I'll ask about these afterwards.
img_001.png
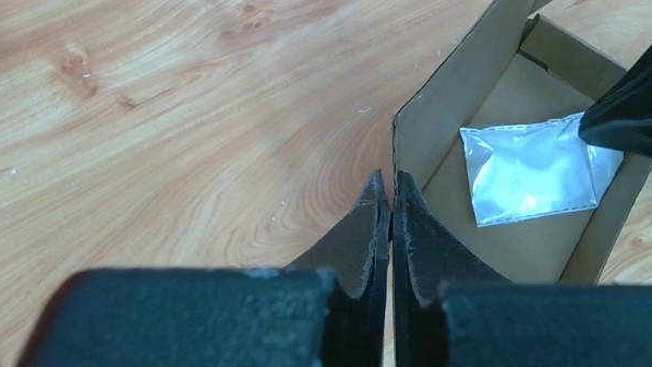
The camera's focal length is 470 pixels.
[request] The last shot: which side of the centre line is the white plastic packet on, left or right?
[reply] Right.
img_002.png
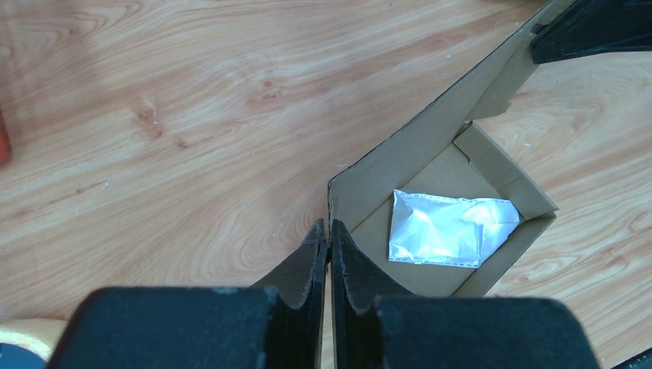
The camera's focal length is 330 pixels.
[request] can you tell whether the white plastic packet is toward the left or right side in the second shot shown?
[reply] Right.
